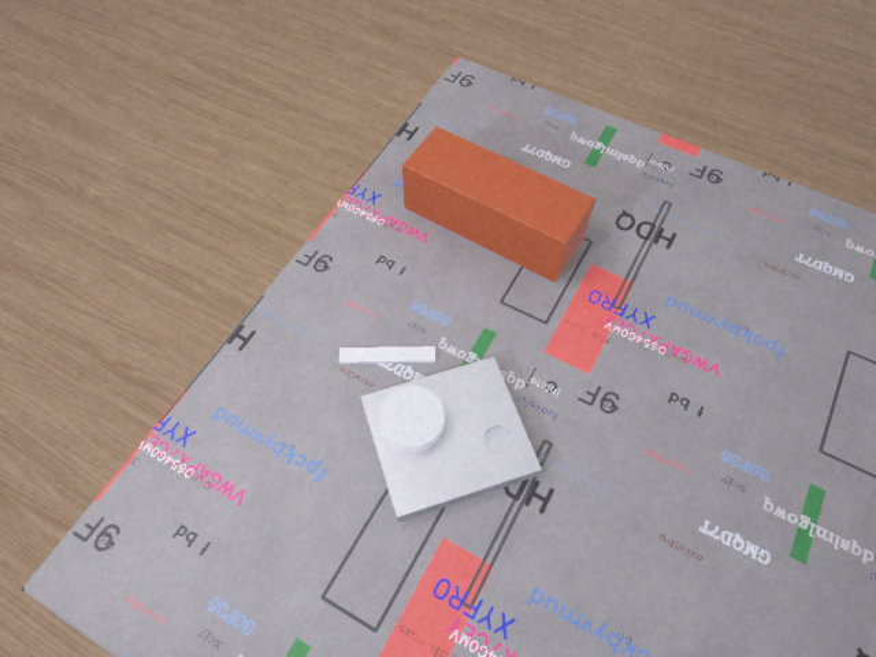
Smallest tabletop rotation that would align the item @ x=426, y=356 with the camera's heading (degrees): 88
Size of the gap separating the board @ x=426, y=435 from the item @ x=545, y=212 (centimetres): 10
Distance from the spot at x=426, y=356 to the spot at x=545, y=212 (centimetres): 16
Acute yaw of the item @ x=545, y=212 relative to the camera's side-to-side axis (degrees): 32
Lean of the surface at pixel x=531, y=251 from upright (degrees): 0
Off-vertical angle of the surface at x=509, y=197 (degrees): 90
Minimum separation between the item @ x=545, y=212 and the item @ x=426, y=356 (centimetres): 11
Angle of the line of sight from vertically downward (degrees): 30
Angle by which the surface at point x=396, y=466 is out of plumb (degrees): 90
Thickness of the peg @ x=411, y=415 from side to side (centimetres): 5
